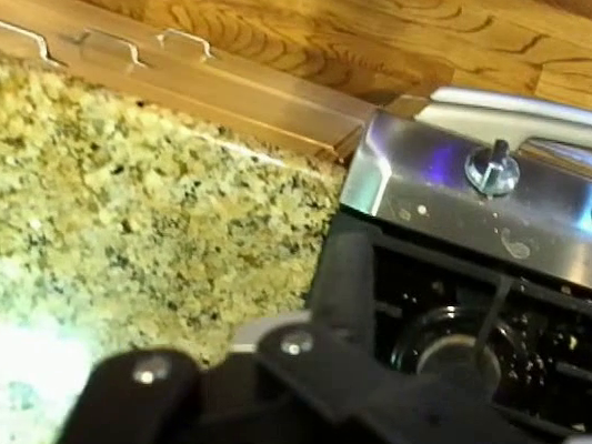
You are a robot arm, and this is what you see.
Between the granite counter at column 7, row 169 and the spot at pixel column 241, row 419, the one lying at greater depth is the granite counter at column 7, row 169.
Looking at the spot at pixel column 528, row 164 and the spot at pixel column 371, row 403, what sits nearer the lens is the spot at pixel column 371, row 403.
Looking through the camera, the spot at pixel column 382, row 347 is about 79.2 centimeters away.
